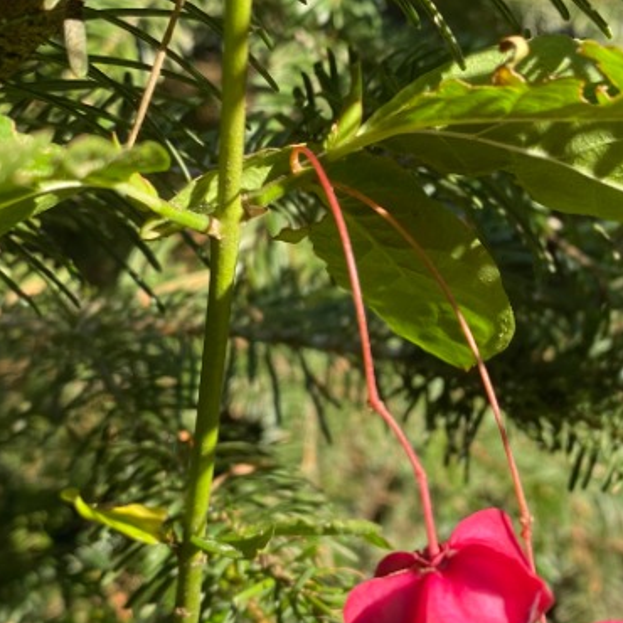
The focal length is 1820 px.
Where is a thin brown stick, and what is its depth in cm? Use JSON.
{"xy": [164, 47], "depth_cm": 19.0}
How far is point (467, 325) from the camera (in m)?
0.20
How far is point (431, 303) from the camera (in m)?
0.20
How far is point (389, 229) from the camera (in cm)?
20.3
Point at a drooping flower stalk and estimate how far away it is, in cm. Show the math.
Pixel: (366, 340)
Endpoints: (305, 145), (436, 556)
Apparent size = sqrt((436 - 305)^2 + (556 - 145)^2) = 431 px
Actual size: about 4.4 cm
Depth = focal length * actual size / apparent size = 1820 * 4.4 / 431 = 18.6 cm
